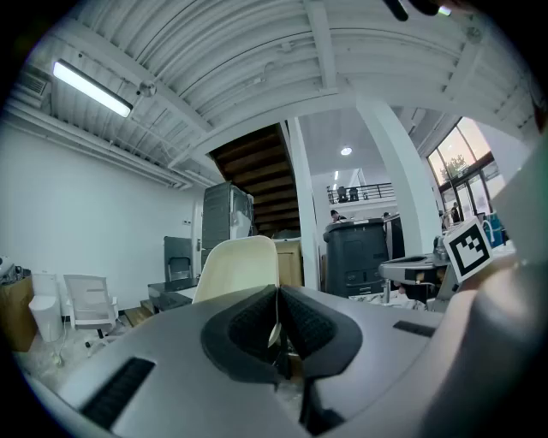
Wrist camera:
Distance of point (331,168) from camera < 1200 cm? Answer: Yes
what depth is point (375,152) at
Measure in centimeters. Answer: Approximately 408.9 cm.
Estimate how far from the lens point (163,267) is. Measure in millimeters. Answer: 2012 mm, roughly.
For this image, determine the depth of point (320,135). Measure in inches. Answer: Somewhere near 145.8 in.
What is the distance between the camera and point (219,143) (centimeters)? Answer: 164.6 cm from the camera.
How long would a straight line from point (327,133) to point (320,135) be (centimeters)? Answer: They're about 23.9 cm apart.
